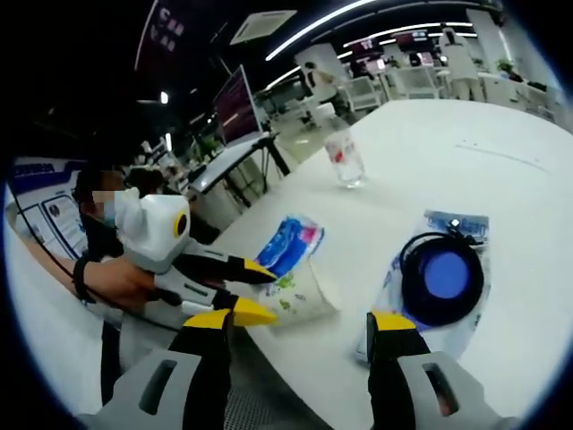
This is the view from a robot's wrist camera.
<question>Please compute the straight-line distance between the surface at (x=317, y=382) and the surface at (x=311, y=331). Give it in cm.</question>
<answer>6.7 centimeters</answer>
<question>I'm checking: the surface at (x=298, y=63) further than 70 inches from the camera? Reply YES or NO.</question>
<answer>YES</answer>
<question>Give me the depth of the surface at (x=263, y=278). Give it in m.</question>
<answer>0.235 meters</answer>
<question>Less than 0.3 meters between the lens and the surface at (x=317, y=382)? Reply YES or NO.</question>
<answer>YES</answer>
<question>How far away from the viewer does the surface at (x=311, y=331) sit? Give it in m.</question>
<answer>0.207 meters</answer>
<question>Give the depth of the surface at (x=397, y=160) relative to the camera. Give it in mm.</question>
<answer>379 millimeters</answer>
